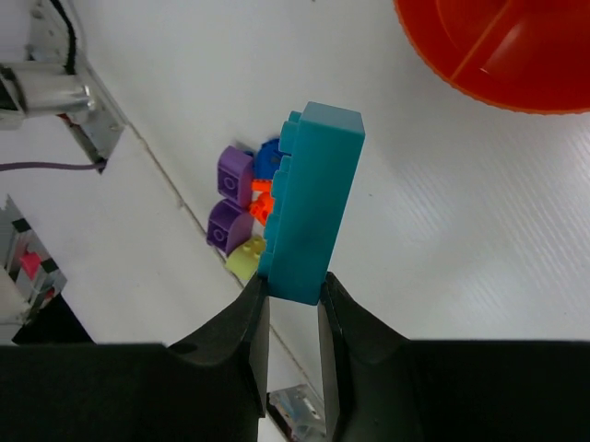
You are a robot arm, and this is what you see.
pixel of the teal lego ... (x=313, y=203)
the point at (x=257, y=280) distance from lens ... 12.8 centimetres
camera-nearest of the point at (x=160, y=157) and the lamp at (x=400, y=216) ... no lamp in view
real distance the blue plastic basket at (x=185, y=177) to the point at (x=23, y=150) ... no blue plastic basket in this image
